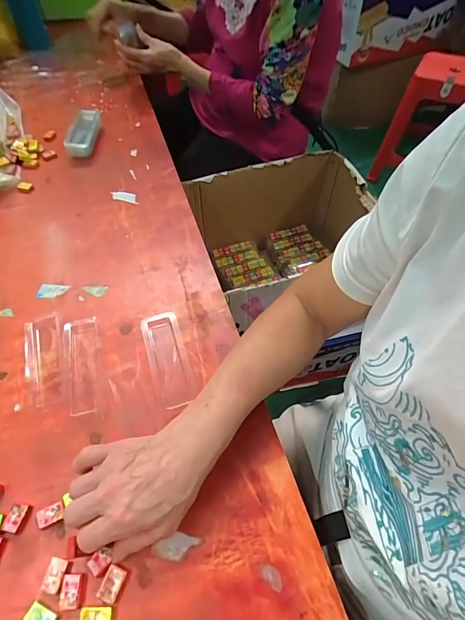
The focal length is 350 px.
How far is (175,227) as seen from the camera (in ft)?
1.94

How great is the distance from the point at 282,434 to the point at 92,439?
0.27 meters

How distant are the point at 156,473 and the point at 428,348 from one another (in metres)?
0.24

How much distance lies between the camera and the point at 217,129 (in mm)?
952

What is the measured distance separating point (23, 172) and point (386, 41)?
193.2cm

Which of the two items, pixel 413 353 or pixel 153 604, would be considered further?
pixel 153 604

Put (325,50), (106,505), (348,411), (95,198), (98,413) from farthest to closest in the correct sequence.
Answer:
(325,50), (95,198), (98,413), (348,411), (106,505)

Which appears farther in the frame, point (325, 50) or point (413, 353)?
point (325, 50)

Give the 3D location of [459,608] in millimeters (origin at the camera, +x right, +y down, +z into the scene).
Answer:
(128, 169, 202)

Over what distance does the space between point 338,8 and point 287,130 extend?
262 millimetres

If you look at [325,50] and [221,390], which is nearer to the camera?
[221,390]

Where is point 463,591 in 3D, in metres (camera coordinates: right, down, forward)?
(0.130, 0.159, 0.202)

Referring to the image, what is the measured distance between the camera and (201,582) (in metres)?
0.31

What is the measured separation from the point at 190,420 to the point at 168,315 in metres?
0.17

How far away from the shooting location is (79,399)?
1.357 feet

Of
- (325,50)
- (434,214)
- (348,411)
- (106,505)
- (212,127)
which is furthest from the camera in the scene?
(212,127)

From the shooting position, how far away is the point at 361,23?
164.5 cm

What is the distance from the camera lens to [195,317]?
483 mm

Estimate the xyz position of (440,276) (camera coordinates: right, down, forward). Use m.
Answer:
(0.136, -0.022, 0.234)

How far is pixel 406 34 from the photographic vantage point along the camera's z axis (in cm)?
177.1

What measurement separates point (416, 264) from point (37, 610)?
41.0cm

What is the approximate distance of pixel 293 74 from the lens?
795 mm

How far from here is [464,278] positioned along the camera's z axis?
219mm
